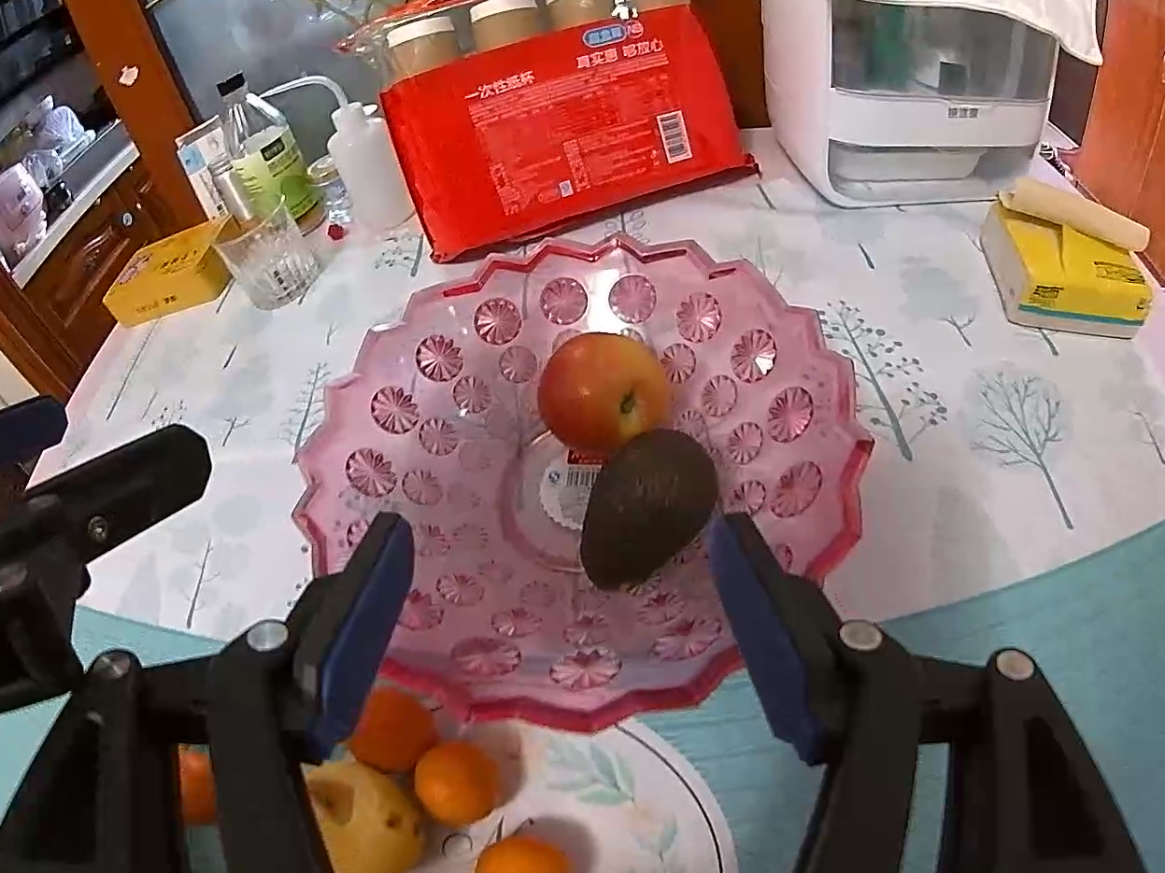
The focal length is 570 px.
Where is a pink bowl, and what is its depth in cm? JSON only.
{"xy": [432, 430], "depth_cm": 32.3}
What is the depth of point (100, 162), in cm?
116.0
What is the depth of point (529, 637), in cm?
23.0
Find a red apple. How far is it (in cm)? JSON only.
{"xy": [603, 388], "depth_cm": 28.3}
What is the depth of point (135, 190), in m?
1.270
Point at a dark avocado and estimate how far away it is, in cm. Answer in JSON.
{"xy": [655, 489], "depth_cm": 24.3}
